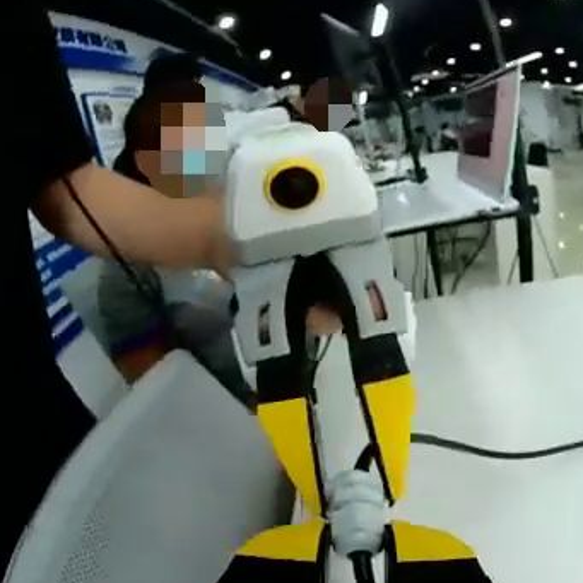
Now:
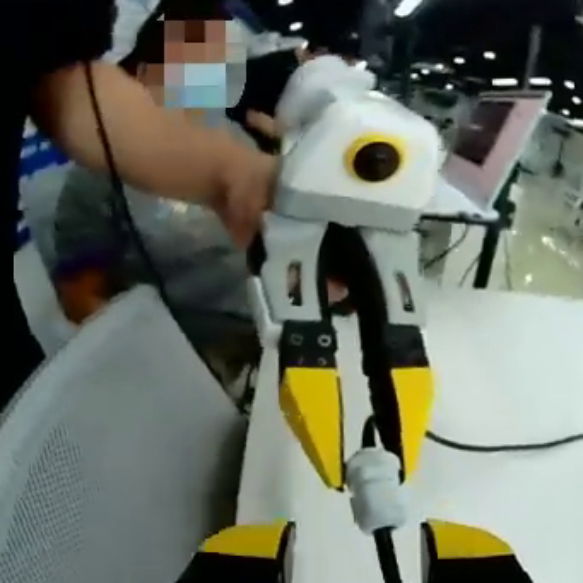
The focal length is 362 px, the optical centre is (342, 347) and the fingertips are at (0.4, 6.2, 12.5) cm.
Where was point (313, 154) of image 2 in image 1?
[239, 200]
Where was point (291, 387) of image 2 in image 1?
[263, 422]
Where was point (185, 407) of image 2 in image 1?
[234, 454]
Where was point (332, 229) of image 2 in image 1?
[299, 263]
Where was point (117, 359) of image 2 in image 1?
[159, 421]
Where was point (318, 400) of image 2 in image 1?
[289, 431]
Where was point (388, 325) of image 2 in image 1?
[360, 341]
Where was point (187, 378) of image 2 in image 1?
[231, 427]
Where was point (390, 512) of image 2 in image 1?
[358, 535]
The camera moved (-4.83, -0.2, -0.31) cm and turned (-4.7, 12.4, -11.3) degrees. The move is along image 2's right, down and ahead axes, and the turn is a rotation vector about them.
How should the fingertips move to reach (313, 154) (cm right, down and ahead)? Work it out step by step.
In image 1: (239, 200)
Lens distortion: large, but it mostly cancels out here
Corrected for the turn = (239, 200) rotated by (4.7, -12.4, 11.3) degrees = (181, 122)
Shift in x = 181 − 313 = -132 px
Pixels from centre = 181 − 342 = -161 px
Depth = (focal length × move right − pixels from centre × move ahead) / shift = (362 × (-4.83) − (-161) × (-0.31)) / (-132) = (-1748.46 − 49.91) / (-132) = -1798.37 / (-132) = 13.6 cm
Right of the camera ≈ -1.2 cm
Down from the camera ≈ -8.1 cm
From the fingertips = (right, down, depth) − fingertips = (-1.2, -8.1, 13.6) − (0.4, 6.2, 12.5) = (-1.6, -14.3, 1.1) cm
Between the fingers? no
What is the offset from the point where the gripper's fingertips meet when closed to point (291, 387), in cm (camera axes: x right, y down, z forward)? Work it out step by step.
In image 1: (263, 422)
Lens distortion: small
Corrected for the turn = (263, 422) rotated by (4.7, -12.4, 11.3) degrees = (166, 370)
Shift in x = 166 − 291 = -125 px
Pixels from centre = 166 − 342 = -176 px
Depth = (focal length × move right − pixels from centre × move ahead) / shift = (362 × (-4.83) − (-176) × (-0.31)) / (-125) = (-1748.46 − 54.56) / (-125) = -1803.02 / (-125) = 14.4 cm
Right of the camera = (x − centre x) × depth / focal length = (291 − 342) × 14.4 / 362 = -2.0 cm
Down from the camera = (y − centre y) × depth / focal length = (387 − 347) × 14.4 / 362 = 1.6 cm
From the fingertips = (right, down, depth) − fingertips = (-2.0, 1.6, 14.4) − (0.4, 6.2, 12.5) = (-2.4, -4.6, 1.9) cm
Between the fingers? no
